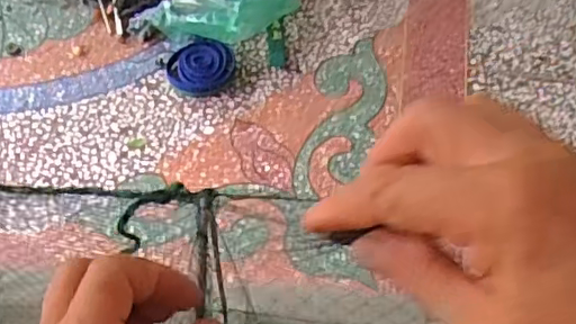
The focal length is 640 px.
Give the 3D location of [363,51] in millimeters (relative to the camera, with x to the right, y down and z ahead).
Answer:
(177, -260, 1531)

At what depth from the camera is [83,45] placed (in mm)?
1512

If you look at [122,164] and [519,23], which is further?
[519,23]

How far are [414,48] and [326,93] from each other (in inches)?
9.47

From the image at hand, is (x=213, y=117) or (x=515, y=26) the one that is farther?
(x=515, y=26)

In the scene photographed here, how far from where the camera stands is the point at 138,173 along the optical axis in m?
1.36

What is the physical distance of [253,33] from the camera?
4.972 feet

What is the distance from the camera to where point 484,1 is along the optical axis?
1.61 m

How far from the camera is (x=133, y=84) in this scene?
1468 mm

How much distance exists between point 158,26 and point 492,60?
0.78m

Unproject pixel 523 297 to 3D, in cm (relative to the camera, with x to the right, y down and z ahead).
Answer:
(6.4, 3.7, 17.9)

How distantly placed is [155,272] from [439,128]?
12.2 centimetres

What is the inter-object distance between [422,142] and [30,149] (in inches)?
51.24

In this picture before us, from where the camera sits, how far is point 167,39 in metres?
1.50

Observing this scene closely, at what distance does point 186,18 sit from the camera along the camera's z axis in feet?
4.82

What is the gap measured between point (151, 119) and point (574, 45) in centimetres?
99.9

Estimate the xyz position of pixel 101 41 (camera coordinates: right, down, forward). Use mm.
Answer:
(-444, -288, 1513)

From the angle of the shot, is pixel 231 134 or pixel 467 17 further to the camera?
pixel 467 17

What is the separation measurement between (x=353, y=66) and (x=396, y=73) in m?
0.10

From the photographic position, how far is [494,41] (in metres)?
1.56

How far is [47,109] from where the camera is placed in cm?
143.0
